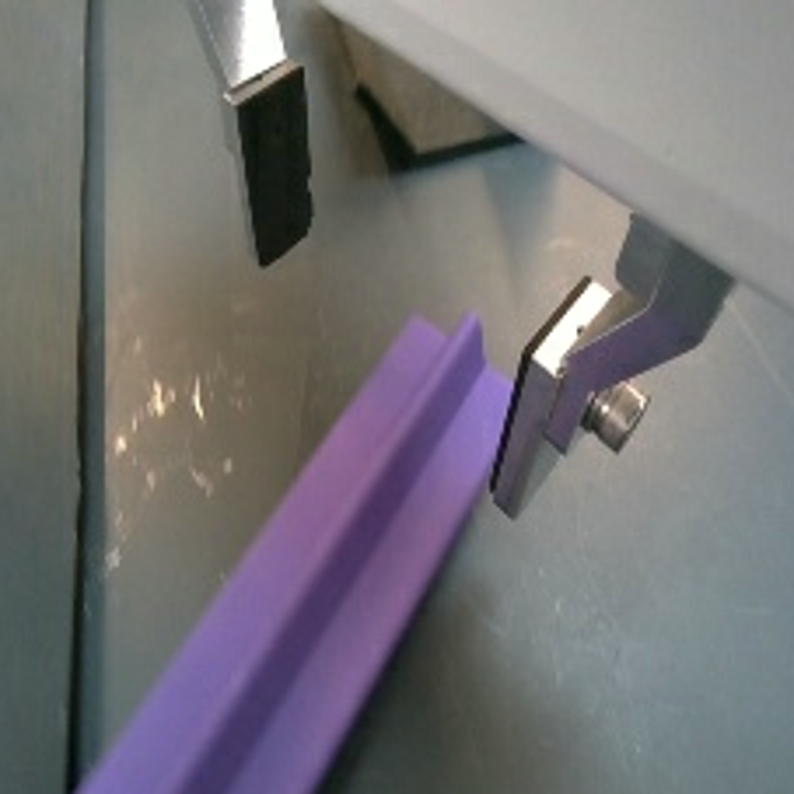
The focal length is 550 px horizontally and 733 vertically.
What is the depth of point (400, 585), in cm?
14.2
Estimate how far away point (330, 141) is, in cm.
26.2
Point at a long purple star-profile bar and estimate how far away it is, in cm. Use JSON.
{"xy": [218, 771], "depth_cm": 12.0}
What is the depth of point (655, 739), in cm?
15.1
